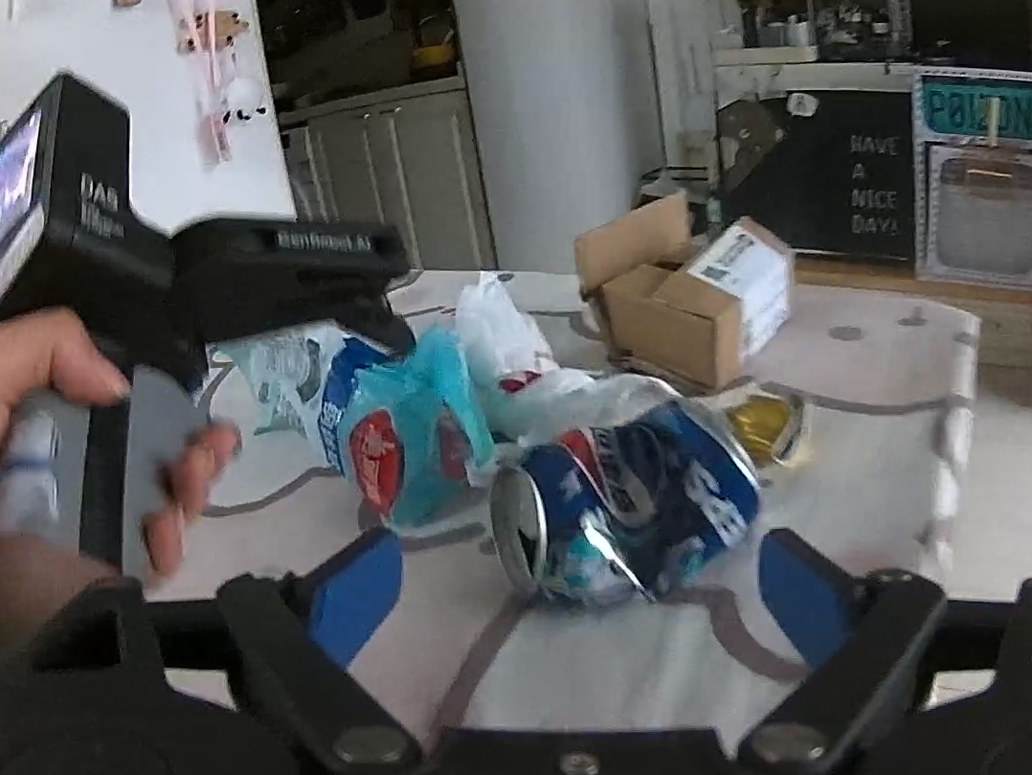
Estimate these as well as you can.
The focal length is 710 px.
Where, left or right, would the cardboard box at (678, 313) be in a top-bottom flipped copy of the picture?
Answer:
right
Which side edge of the image, left or right, would the cardboard box at (678, 313) reach if pushed sideways along the longest route out?
Answer:
left
